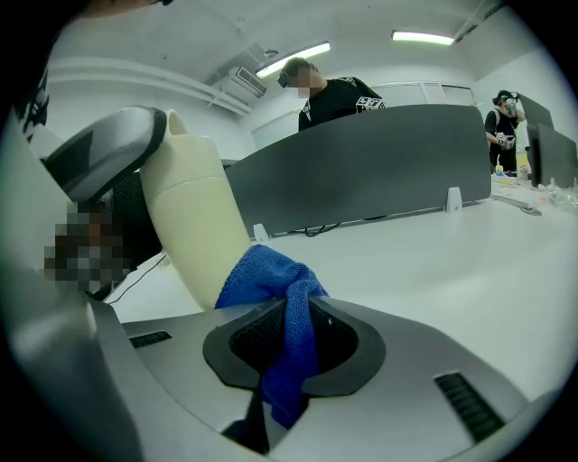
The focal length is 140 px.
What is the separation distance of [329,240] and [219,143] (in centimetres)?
264.9

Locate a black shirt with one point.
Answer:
(334, 95)

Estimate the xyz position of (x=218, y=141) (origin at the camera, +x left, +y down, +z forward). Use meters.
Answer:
(1.360, -1.539, 1.928)

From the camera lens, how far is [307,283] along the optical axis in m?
0.102

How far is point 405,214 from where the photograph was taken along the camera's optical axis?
0.297 meters

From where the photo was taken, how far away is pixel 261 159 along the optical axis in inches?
13.36

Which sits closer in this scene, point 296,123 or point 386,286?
point 386,286

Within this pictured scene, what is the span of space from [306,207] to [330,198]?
0.235 ft

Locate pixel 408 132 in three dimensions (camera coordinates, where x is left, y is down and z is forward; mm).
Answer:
(-239, -209, 203)

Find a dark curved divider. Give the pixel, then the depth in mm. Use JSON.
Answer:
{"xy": [380, 171], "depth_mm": 265}

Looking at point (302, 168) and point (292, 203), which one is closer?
point (302, 168)

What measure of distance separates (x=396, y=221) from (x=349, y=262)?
0.179 m

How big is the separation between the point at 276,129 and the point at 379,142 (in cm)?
271.2

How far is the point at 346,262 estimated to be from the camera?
0.228 m

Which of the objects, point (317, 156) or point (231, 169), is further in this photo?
point (231, 169)

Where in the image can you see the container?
(195,235)

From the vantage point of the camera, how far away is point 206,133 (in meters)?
1.701

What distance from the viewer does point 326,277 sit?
8.35 inches

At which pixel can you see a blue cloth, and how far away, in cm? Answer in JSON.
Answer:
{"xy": [270, 280], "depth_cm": 10.6}

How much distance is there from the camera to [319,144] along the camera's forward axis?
281 millimetres

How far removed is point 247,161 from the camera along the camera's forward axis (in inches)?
13.92
